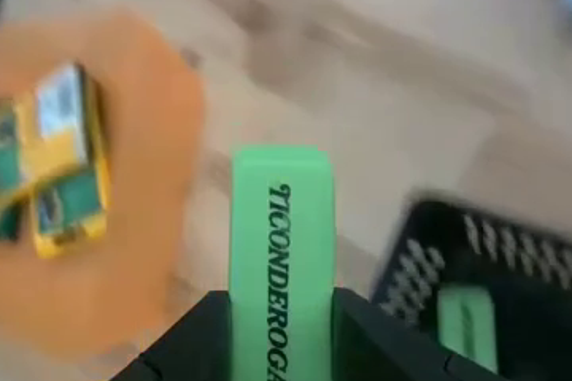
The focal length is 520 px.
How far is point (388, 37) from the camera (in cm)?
26.4
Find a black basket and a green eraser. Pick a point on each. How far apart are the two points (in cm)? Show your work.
Black basket: at (560, 313), depth ≈ 20.9 cm
Green eraser: at (282, 283), depth ≈ 10.2 cm
Offset in the image plane ≈ 12.4 cm
Depth offset = 20.9 − 10.2 = 10.7 cm
Distance = √(offset in the image plane² + depth offset²) = √(12.4² + 10.7²) = 16.4 cm
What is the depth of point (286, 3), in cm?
29.7
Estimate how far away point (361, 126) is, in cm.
26.7
